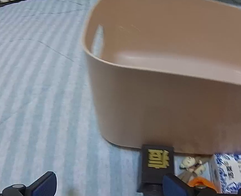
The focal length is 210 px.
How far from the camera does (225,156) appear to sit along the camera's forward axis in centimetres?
18.9

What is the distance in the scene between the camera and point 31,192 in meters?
0.095

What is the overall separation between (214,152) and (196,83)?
0.346 ft

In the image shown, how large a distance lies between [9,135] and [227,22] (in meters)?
0.344

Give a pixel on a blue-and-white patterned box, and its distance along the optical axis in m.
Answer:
(239, 171), 0.175 m

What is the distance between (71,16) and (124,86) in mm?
364

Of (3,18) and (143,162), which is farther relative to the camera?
(3,18)

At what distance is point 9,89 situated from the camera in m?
0.269

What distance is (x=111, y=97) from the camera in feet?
0.507

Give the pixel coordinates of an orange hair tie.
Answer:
(203, 183)

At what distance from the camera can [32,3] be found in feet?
1.667

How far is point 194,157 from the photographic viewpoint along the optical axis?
0.204m

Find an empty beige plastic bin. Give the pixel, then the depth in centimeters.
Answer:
(202, 110), 14.8 centimeters

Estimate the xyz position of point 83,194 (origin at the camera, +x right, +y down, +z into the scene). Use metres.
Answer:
(-0.035, 0.090, 0.177)

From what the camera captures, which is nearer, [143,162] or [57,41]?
[143,162]

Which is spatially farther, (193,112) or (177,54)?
(177,54)

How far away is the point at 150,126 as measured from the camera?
17.3 cm

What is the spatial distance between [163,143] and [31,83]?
0.656 ft

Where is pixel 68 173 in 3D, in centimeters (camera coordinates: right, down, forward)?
(-5.2, 7.4, 19.1)

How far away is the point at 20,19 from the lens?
44.6cm
